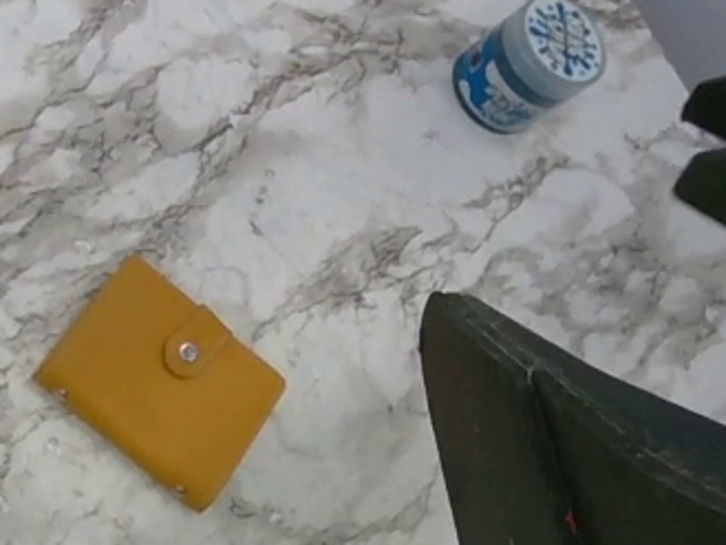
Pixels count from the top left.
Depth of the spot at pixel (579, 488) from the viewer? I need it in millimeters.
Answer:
100
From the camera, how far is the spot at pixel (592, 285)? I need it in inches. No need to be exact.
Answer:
26
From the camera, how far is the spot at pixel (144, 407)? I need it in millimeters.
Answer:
449
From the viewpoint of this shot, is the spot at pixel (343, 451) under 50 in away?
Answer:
Yep
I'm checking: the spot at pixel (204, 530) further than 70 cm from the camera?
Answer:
Nope
